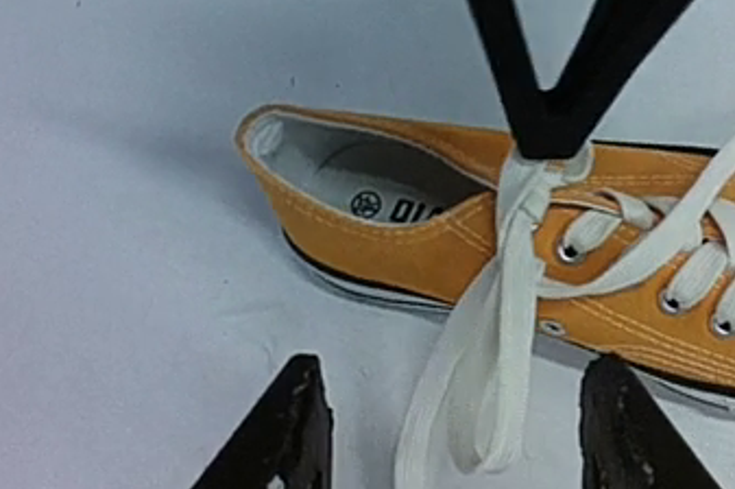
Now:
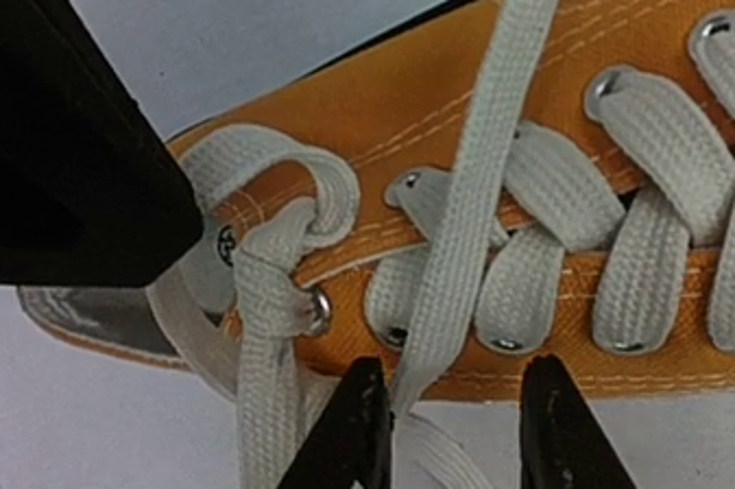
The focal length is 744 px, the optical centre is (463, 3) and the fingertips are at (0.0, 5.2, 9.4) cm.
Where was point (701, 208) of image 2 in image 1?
out of view
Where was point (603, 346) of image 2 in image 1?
[665, 295]
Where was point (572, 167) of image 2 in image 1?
[691, 218]
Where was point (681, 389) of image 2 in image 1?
[671, 352]
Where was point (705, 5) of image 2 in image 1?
out of view
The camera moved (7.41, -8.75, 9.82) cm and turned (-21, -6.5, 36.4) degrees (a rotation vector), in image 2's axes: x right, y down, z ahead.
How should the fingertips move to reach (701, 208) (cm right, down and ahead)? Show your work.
In image 1: out of view, so can't triangulate
Depth by eye ~ 8.8 cm
Right of the camera ~ 3.0 cm
Down from the camera ~ 2.6 cm
From the fingertips = (right, down, depth) - fingertips = (3.0, 2.6, 8.8) - (0.0, 5.2, 9.4) = (3.0, -2.6, -0.6) cm
Would the fingertips close on that exact spot? no
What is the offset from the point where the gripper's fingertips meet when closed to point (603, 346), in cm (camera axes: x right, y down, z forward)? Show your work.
In image 1: (665, 295)
Lens distortion: significant, but it mostly cancels in the depth
Without the rotation = (665, 295) rotated by (21, 6.5, -36.4) degrees = (797, -169)
Shift in y = -169 - 346 = -515 px
Pixels from centre = -169 - 3 = -172 px
Depth = (focal length * move down - pixels from centre * move ahead) / shift = (744 * (-8.75) - (-172) * 9.82) / (-515) = (-6510 - (-1689.04)) / (-515) = -4820.96 / (-515) = 9.4 cm
Right of the camera ~ 1.9 cm
Down from the camera ~ 4.7 cm
From the fingertips = (right, down, depth) - fingertips = (1.9, 4.7, 9.4) - (0.0, 5.2, 9.4) = (1.9, -0.5, 0.0) cm
Would the fingertips close on that exact spot? yes
